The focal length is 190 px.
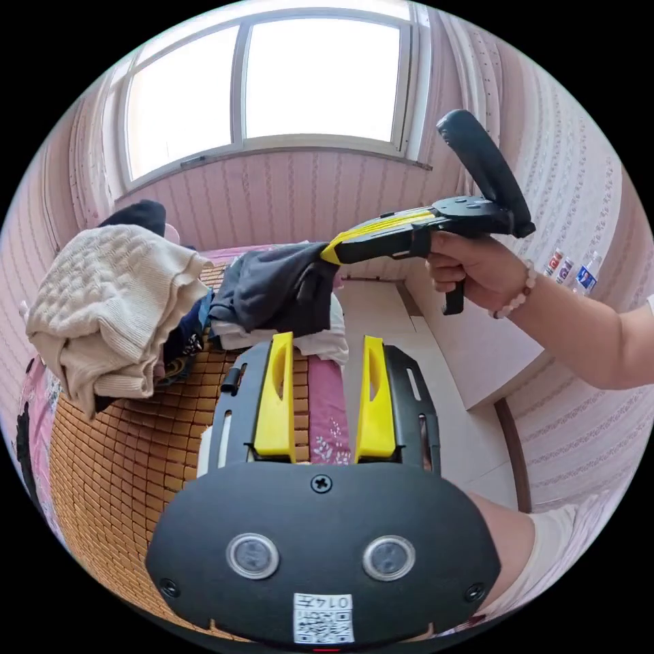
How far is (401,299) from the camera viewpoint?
177.3 cm

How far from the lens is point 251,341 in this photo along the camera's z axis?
45.9cm

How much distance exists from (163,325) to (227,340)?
19.8 cm

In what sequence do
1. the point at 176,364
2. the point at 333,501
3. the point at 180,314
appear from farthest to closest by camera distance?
1. the point at 176,364
2. the point at 180,314
3. the point at 333,501

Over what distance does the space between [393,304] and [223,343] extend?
1572 mm

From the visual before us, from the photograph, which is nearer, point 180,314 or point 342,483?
point 342,483

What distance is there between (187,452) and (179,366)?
205 millimetres

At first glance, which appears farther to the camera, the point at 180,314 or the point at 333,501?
the point at 180,314

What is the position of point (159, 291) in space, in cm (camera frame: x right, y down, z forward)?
(-31.0, -7.7, 26.5)

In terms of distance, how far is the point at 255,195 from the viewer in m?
1.07

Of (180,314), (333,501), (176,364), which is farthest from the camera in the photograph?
(176,364)

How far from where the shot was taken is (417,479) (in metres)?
0.05

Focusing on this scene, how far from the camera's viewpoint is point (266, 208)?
115.3 centimetres

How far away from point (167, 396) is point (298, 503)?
1.769 ft

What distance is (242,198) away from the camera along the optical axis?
42.17 inches

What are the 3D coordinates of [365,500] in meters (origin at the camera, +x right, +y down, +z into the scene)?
(0.010, 0.047, 0.042)

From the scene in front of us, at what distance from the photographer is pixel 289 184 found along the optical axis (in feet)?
3.39

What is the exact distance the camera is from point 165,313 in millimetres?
269

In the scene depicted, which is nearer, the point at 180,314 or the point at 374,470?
the point at 374,470

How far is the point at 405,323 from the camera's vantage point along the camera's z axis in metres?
1.57

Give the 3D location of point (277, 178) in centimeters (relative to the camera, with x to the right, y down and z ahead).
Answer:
(-33.7, -101.6, 99.5)

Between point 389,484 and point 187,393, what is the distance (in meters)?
0.52

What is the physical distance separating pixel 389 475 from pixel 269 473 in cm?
3.6
